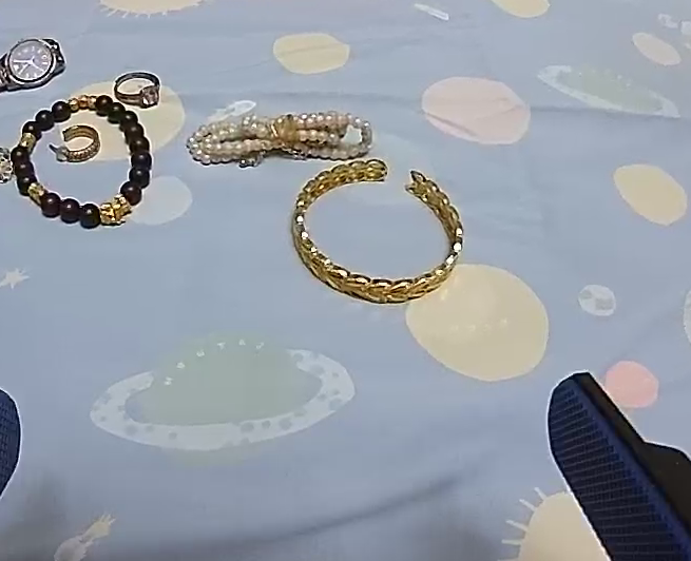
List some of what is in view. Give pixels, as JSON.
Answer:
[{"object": "gold bangle", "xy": [376, 243]}]

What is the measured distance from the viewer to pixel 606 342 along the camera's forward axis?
207 millimetres

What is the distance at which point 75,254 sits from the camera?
0.207 m

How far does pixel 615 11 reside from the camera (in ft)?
1.107

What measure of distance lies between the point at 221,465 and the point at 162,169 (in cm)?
11.7

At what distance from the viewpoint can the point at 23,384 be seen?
177 mm

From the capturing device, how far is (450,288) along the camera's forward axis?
21.4 cm

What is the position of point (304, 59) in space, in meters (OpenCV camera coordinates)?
(-0.018, -0.098, 0.278)

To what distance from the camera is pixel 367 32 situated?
295 mm

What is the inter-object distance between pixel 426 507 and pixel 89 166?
17.0 cm

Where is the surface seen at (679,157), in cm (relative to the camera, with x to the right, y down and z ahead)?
(15.4, -5.1, 26.5)

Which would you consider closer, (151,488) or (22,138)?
(151,488)

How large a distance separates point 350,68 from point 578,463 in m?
0.217

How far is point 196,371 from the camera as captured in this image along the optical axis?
18.8 centimetres

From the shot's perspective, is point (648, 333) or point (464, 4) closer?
point (648, 333)

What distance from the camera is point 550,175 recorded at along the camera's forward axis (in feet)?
0.818

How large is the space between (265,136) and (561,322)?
126 millimetres

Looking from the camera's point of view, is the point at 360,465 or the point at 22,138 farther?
the point at 22,138
